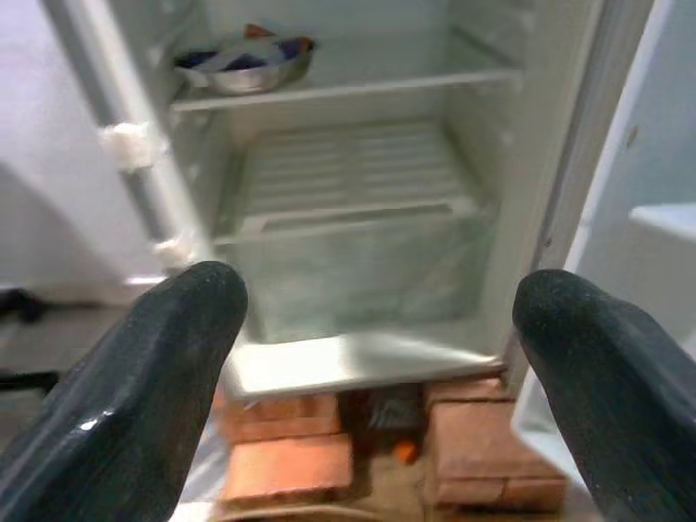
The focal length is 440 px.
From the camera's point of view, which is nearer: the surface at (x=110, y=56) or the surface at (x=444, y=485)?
surface at (x=110, y=56)
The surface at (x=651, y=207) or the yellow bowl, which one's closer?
yellow bowl not visible
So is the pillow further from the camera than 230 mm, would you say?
no pillow visible
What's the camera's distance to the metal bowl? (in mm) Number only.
454
